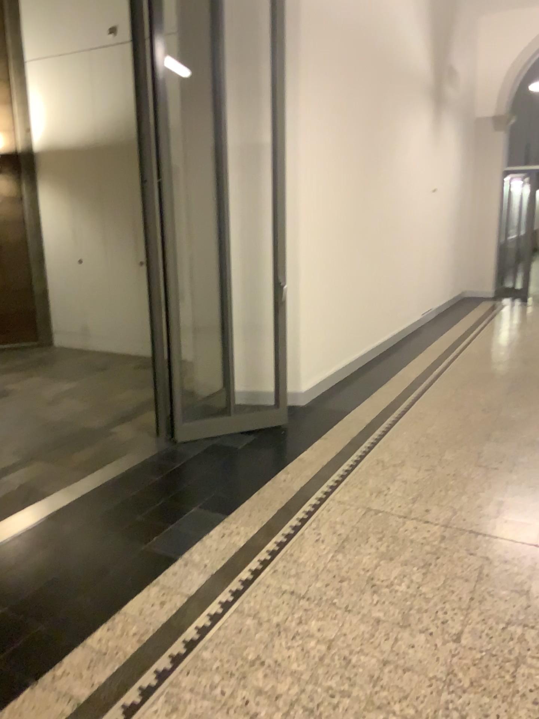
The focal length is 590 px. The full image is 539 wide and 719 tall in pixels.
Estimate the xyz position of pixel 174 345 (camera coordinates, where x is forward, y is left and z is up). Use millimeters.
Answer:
(4301, 684, 44)

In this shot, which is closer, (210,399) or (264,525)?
(264,525)

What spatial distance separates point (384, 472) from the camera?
3465mm

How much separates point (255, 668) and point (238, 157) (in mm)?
3455

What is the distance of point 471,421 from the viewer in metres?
4.25

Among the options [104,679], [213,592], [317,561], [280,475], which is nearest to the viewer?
[104,679]

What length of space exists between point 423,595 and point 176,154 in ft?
11.6

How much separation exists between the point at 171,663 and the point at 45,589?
0.70 metres

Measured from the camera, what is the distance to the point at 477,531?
2811 mm

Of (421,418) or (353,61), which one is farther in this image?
(353,61)

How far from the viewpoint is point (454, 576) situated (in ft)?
8.09

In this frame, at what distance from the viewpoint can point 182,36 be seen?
4336 millimetres

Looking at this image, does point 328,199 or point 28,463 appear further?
point 328,199

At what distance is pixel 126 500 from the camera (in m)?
3.13

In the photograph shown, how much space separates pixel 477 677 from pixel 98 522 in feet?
5.95

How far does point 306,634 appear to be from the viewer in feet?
6.99

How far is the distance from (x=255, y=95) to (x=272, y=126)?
1.73 feet

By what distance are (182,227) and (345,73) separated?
178 cm

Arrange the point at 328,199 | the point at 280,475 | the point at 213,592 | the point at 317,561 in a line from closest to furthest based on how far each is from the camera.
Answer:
1. the point at 213,592
2. the point at 317,561
3. the point at 280,475
4. the point at 328,199

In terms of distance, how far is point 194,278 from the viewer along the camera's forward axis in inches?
187

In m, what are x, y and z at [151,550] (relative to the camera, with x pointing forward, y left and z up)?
(2.67, 0.53, -0.90)

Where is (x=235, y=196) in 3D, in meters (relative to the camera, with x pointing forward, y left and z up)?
(4.43, 0.24, 1.16)

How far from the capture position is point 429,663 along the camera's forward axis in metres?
2.00
